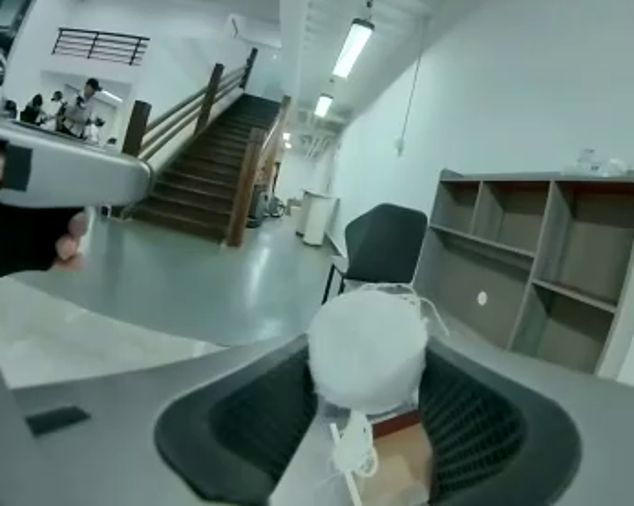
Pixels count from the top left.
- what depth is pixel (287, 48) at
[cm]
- Roughly 269.5 centimeters.
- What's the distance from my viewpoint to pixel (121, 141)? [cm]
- Roughly 258.1 centimeters.
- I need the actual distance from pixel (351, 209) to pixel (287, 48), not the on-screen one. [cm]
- Roughly 205.4 centimeters.
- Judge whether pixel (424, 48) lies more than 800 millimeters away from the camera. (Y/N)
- Y.
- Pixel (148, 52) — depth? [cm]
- Roughly 238.5 centimeters.
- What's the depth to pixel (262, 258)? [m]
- Roughly 2.833 meters.
